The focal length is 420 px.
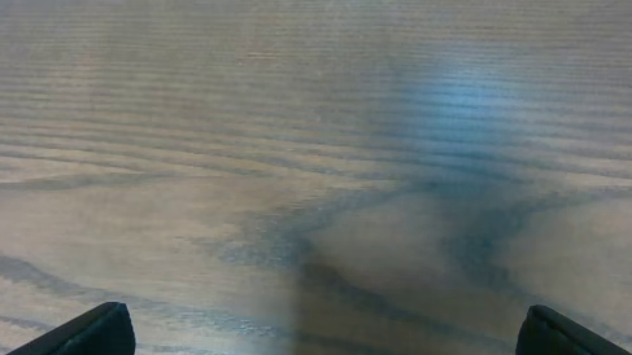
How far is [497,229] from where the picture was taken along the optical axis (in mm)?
197

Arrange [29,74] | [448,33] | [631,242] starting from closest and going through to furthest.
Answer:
[631,242] < [448,33] < [29,74]

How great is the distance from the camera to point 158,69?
0.259 meters

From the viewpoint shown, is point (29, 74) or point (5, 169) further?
point (29, 74)

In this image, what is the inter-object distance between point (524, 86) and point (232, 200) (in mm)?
167

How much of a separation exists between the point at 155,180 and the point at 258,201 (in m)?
0.060

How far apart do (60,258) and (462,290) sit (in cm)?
20.1

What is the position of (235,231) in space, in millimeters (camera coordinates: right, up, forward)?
(-40, -27, 213)

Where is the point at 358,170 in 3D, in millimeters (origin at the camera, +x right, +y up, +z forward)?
(22, 4, 217)

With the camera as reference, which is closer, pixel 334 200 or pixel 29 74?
pixel 334 200

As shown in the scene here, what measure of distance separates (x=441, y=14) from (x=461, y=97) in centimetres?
5.9

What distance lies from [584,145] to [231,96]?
0.621 ft

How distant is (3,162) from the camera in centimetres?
24.6

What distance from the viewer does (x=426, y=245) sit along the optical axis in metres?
0.198

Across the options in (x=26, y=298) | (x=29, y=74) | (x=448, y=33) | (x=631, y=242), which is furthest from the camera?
(x=29, y=74)

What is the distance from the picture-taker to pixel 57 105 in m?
0.258

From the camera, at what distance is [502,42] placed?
23.7cm

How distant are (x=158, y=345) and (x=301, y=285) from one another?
0.072m

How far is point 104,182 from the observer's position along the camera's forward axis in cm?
23.3

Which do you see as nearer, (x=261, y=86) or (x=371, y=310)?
(x=371, y=310)

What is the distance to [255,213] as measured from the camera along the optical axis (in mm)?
215

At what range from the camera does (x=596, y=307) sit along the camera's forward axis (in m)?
0.179

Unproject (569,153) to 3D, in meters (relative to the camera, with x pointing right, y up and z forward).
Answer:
(0.126, 0.012, 0.207)
